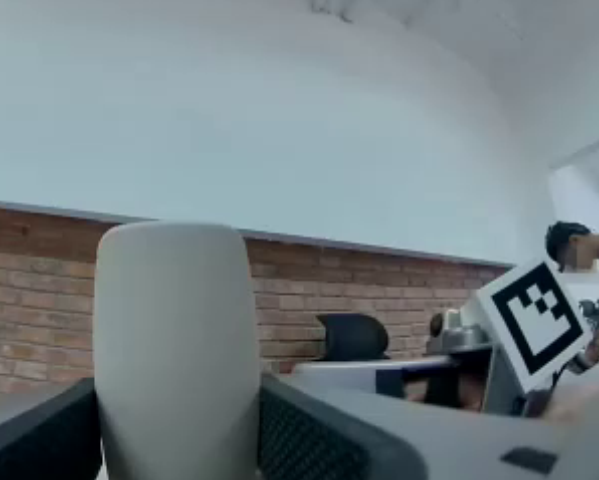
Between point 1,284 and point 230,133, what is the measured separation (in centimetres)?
95.8

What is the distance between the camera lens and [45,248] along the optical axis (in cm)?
73.5

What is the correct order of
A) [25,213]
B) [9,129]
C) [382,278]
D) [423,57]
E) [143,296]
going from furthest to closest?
[423,57] > [382,278] > [25,213] > [9,129] > [143,296]

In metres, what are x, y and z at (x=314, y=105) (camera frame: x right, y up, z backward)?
(0.089, 0.573, -1.299)

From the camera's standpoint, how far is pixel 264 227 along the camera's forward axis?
103.0cm

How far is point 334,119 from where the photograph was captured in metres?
1.339

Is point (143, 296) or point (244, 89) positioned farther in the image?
point (244, 89)

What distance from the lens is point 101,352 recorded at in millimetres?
85

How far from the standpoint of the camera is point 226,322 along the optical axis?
0.334 ft

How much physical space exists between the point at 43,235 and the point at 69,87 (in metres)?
0.541

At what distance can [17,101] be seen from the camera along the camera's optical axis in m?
0.642

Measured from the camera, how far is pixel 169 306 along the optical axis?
3.62 inches

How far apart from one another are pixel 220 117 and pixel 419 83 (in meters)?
1.392

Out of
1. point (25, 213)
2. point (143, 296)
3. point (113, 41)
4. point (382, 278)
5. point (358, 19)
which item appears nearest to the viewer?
point (143, 296)

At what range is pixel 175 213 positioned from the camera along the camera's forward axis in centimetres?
87.3

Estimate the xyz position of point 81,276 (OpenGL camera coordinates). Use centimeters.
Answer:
(-67.6, -12.6, -78.7)

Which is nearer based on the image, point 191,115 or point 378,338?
point 191,115

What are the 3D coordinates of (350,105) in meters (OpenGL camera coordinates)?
(0.264, 0.615, -1.423)

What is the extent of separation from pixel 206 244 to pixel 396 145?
157.7 cm

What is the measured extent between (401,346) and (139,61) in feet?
5.344

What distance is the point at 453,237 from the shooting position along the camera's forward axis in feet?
5.246

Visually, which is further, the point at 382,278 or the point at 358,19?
the point at 358,19

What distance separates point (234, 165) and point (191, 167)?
0.153 m
